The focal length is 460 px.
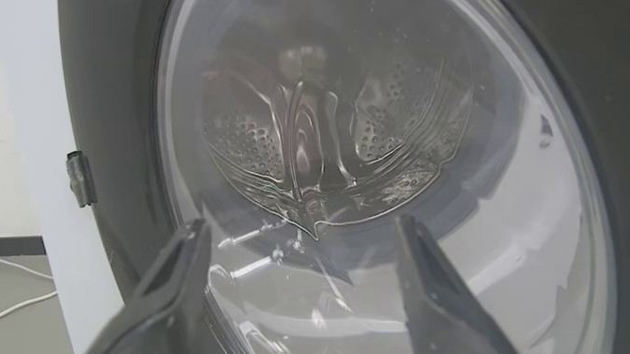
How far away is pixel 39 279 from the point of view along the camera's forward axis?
1.010m

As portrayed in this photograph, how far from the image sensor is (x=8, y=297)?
949mm

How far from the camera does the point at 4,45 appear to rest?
373 mm

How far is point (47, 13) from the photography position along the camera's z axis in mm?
365

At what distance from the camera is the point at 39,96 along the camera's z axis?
0.388 m

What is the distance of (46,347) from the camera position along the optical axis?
81.8 cm
